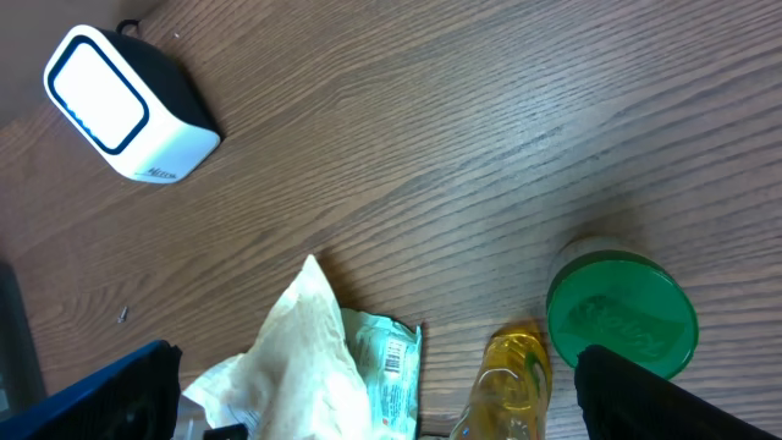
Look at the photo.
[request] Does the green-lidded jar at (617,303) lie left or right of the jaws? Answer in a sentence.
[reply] With respect to the fingers, the green-lidded jar at (617,303) is located on the right.
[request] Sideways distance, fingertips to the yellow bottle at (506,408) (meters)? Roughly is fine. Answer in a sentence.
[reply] The off-center distance of the yellow bottle at (506,408) from the gripper centerline is 0.06m to the right.
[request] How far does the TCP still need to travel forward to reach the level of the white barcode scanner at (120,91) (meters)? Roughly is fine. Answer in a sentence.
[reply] The remaining forward travel before the fingers are even with the white barcode scanner at (120,91) is 0.27m.
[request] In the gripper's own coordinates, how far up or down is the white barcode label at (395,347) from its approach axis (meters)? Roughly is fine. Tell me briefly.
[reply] Shift 0.15m down.
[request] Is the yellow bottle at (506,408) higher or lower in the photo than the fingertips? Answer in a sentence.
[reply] The yellow bottle at (506,408) is lower in the photo.
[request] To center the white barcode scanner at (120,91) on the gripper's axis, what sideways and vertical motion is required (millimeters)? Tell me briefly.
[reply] It's 225mm to the left and 32mm up.
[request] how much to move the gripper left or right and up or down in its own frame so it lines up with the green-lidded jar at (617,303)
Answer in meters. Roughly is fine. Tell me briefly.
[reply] You'd move 0.11m to the right and 0.05m down.
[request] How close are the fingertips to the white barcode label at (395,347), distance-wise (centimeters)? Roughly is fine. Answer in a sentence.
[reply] The gap from the gripper tips to the white barcode label at (395,347) is around 23cm.
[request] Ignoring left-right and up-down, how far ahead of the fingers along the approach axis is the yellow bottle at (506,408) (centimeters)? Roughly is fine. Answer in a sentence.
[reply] Depth-wise, along the approach, the yellow bottle at (506,408) lies in front of the fingers by 8cm.
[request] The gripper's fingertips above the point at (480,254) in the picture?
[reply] No.
